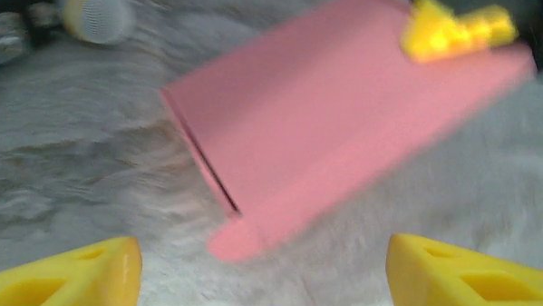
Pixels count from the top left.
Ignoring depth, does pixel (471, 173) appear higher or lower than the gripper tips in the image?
Pixel (471, 173) is higher in the image.
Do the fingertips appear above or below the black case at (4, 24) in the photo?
In the photo, the fingertips are below the black case at (4, 24).
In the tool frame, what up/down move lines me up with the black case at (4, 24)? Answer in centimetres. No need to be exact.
The gripper should go 3 cm up.
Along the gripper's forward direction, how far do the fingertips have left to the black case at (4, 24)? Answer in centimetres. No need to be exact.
The black case at (4, 24): 18 cm.
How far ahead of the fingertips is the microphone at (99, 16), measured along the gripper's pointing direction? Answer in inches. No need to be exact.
9 in more.
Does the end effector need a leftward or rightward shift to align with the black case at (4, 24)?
Left, judging by the image.
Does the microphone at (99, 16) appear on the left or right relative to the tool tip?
Hmm, left.
